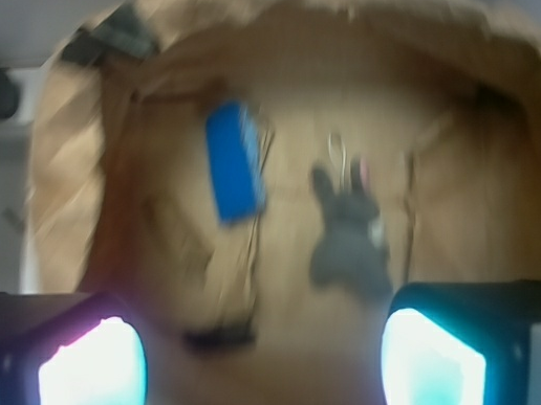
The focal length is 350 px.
> Estimate the distance that separates pixel <497, 167> and pixel <51, 88>. (in centimetres) A rough figure will do. Tell me briefly.
26 cm
> How far into the scene is pixel <306, 283>, counting from the camera (centimetres)? A rough figure will do. Tell me briefly.
Roughly 23 cm.
> Less than 30 cm from the camera: is that where pixel <174, 80> is?
Yes.
> Is pixel <51, 88> nearer the camera than pixel <166, 164> is?
Yes.
> At what distance from the camera does pixel <271, 383> appear (centimetres)? A rough figure will do. Tell me briefly.
Close to 23 cm.
> I'd like to know the distance between pixel <271, 383> and pixel <166, 164>. (in centimetres) A rough figure will do. Tell me briefly.
About 17 cm, straight-line.
> Estimate how far pixel <167, 257> lies from pixel <174, 80> in the physical scene. (in centimetres) A rough figure will do. Tell me briefly.
About 12 cm.
> What's the camera's distance to pixel <497, 167> (centimetres)? A rough figure will do. Tell me briefly.
Approximately 23 cm.
